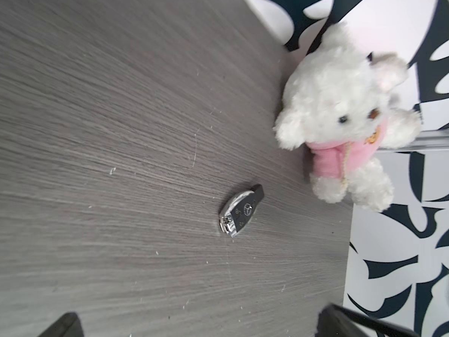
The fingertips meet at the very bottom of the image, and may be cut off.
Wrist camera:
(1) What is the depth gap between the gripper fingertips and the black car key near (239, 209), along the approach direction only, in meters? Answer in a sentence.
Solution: In the gripper's forward direction, the gap from the tips to the black car key near (239, 209) measures 0.184 meters.
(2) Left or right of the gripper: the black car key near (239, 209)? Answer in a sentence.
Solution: Compared with the jaws, the black car key near (239, 209) is off to the right.
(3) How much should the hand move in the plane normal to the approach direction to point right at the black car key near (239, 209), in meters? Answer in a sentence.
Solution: The in-plane displacement from the gripper axis to the black car key near (239, 209) amounts to 0.050 meters to the right and 0.065 meters down.
